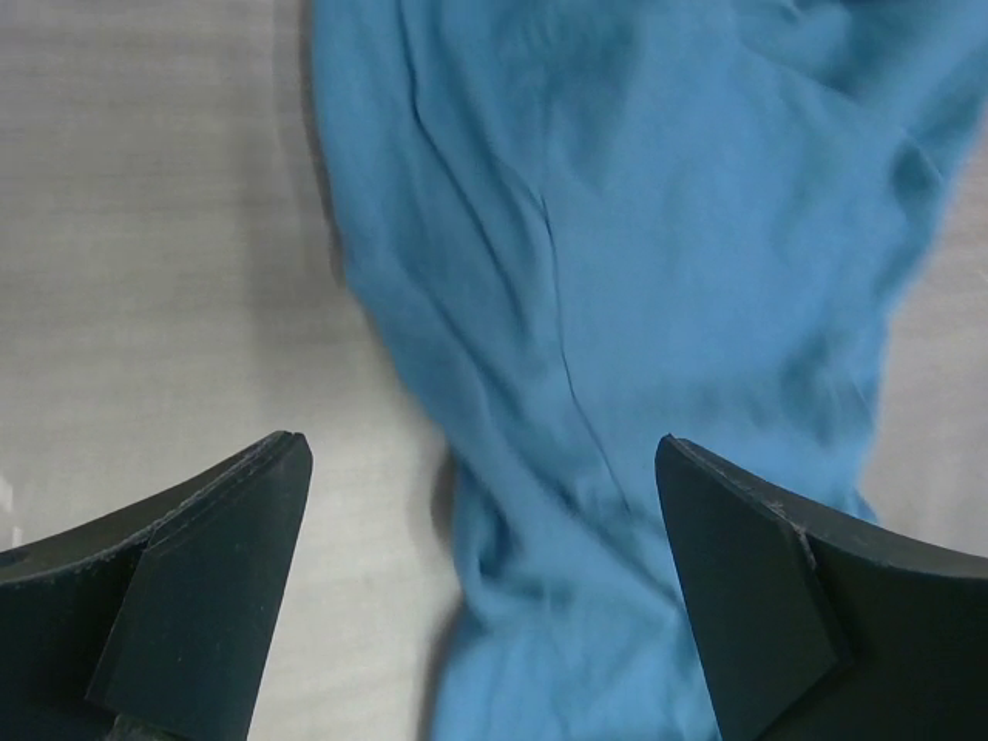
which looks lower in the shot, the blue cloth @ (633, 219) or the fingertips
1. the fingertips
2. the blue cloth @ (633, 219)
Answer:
1. the fingertips
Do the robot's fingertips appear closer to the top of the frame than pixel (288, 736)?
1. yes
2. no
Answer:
1. yes
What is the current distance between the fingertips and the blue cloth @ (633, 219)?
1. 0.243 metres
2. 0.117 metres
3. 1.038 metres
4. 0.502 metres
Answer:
2. 0.117 metres
